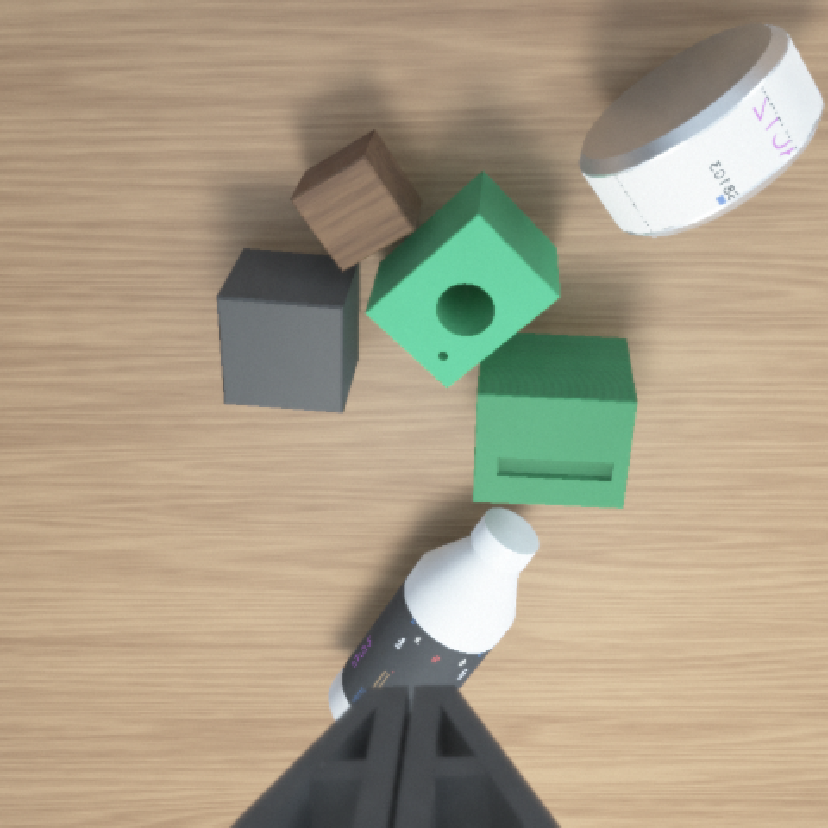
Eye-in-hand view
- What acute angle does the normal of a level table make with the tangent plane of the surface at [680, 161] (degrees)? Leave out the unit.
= 80
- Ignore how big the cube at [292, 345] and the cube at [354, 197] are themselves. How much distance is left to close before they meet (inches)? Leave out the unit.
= 0.3
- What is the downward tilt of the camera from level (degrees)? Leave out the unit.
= 58
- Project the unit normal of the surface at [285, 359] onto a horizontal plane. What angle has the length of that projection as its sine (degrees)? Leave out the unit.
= 0
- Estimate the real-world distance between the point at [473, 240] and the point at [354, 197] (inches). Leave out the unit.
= 2.0
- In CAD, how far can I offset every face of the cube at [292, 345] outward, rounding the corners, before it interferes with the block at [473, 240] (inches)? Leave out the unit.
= 0.3
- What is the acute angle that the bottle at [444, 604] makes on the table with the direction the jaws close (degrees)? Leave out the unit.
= 58
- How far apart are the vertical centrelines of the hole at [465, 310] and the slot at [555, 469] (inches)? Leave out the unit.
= 3.1
